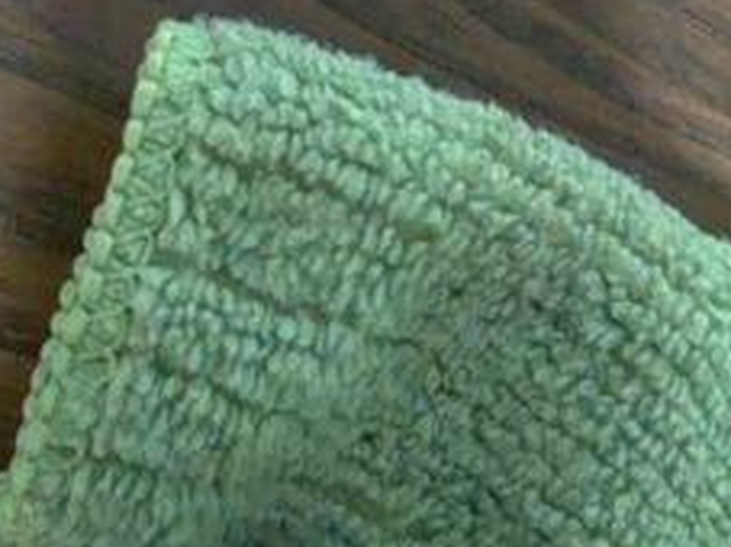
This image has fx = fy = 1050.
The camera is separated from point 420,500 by 4in.
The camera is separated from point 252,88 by 3in.
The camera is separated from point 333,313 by 4in.
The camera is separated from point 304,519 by 4in.
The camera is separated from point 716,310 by 4in.
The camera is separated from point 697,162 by 5in.
